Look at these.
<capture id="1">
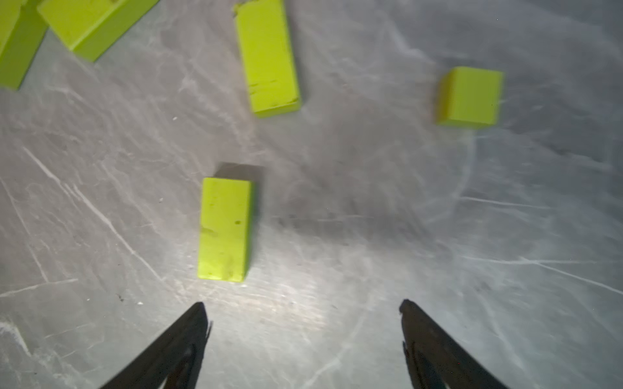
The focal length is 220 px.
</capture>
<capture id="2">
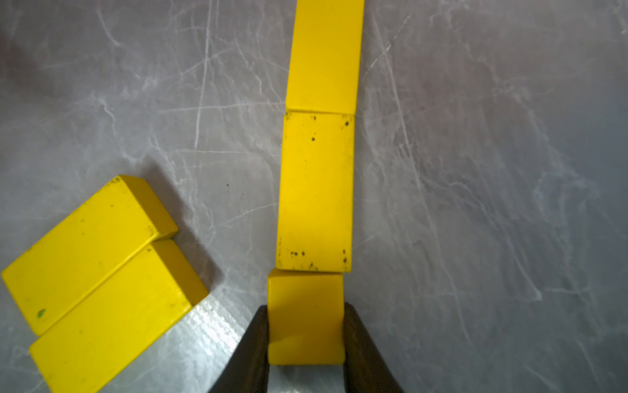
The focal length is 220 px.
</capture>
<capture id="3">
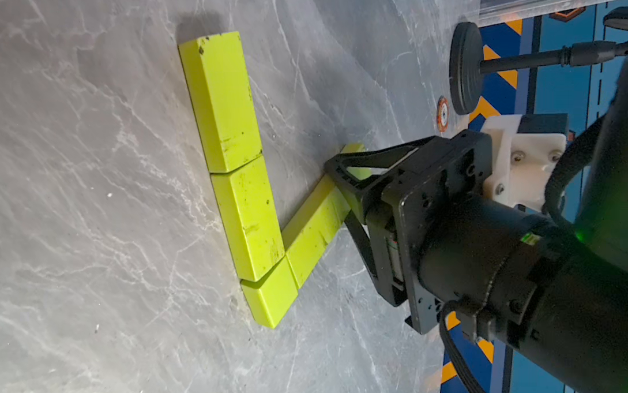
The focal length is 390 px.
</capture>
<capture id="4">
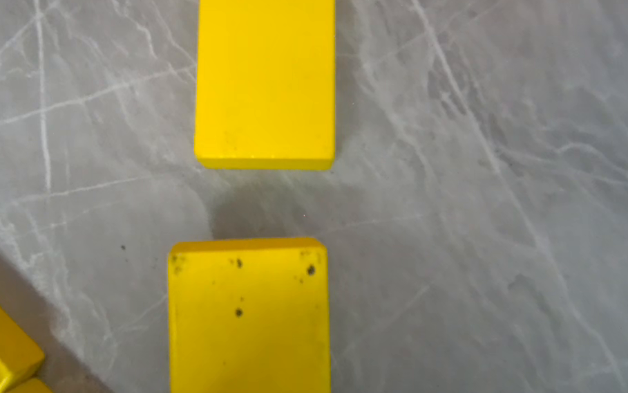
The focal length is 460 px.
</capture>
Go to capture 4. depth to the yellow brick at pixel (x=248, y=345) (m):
0.093
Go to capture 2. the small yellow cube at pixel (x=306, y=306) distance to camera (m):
0.087
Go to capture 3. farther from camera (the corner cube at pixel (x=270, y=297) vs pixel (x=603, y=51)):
pixel (x=603, y=51)
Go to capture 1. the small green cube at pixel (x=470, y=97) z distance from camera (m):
0.134
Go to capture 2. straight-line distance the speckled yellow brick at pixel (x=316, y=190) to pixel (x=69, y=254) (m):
0.104
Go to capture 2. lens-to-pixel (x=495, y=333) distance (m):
0.098
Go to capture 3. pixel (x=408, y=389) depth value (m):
0.501
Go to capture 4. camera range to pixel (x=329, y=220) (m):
0.114
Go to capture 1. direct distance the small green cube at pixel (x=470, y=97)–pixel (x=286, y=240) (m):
0.144
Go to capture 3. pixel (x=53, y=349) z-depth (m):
0.133
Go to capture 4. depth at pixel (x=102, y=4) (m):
0.115
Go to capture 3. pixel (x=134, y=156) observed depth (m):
0.159
